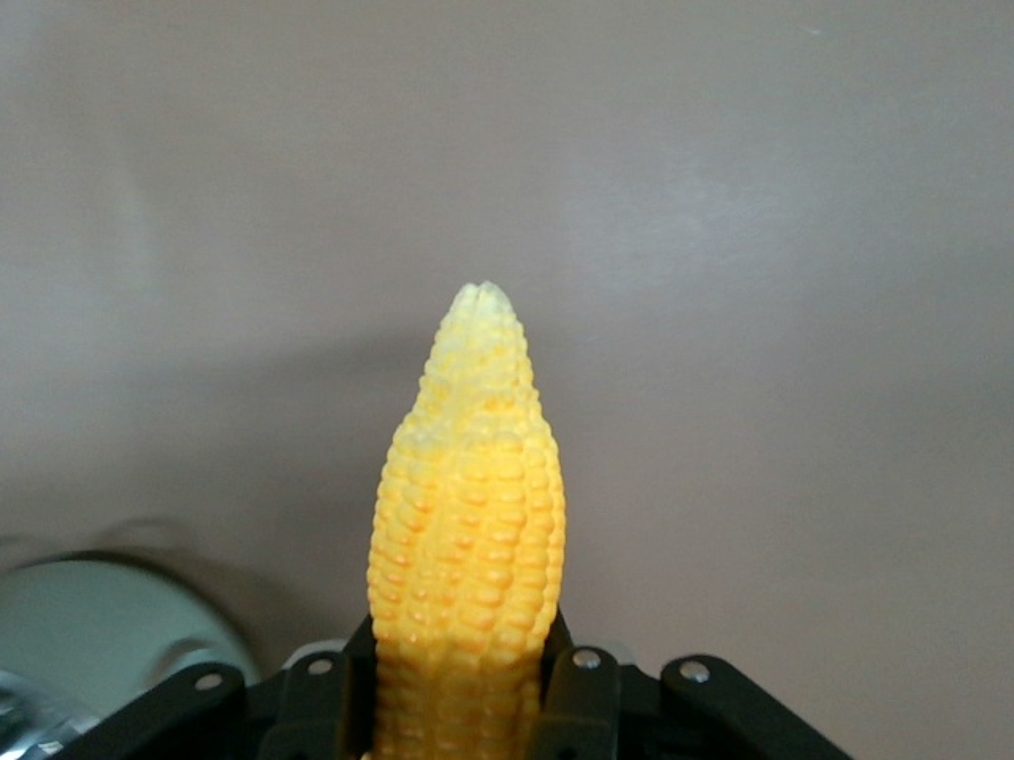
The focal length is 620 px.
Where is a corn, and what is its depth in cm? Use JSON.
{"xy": [466, 547], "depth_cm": 11.6}
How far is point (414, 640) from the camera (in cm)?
11.5
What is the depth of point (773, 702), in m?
0.102
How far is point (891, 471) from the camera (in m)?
0.415
